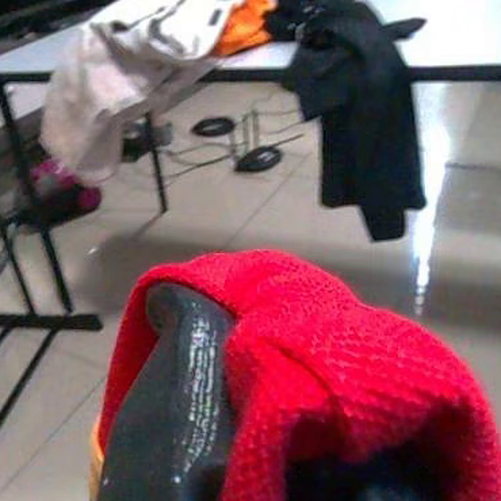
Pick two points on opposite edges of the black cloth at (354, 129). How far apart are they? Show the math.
Physical size ~ 33.8 cm
Edge pixels: (354, 1), (355, 203)
Size in pixels = sqrt((355 - 354)**2 + (203 - 1)**2) = 202 px
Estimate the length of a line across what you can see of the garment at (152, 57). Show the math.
Physical size ~ 18.8 cm
Edge pixels: (102, 10), (185, 88)
Size in pixels = sqrt((185 - 102)**2 + (88 - 10)**2) = 114 px
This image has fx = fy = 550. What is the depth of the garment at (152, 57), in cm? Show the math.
Distance from the camera = focal length * physical size / size in pixels = 550 * 18.8 / 114 = 90.7 cm
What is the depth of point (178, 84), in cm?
91.2
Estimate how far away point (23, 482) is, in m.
1.040
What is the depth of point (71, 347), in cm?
132.1
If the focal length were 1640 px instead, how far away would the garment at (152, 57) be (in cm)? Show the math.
Distance from the camera = focal length * physical size / size in pixels = 1640 * 18.8 / 114 = 270.5 cm
